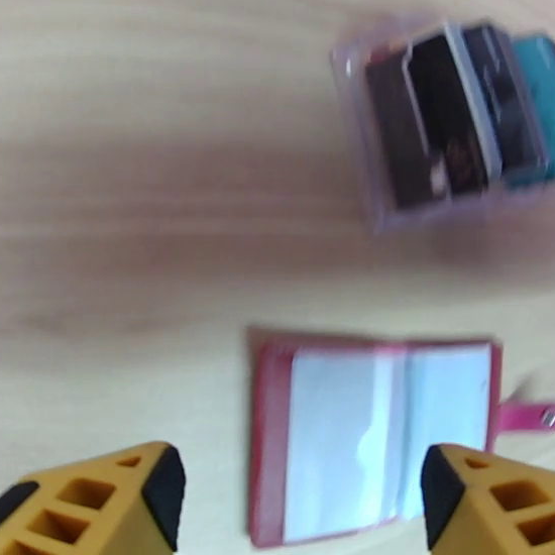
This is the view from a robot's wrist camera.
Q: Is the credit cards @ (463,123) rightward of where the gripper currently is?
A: yes
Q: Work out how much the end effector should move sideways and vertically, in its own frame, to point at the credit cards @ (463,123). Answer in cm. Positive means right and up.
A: [7.8, 5.6]
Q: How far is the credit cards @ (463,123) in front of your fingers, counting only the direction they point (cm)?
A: 13.2
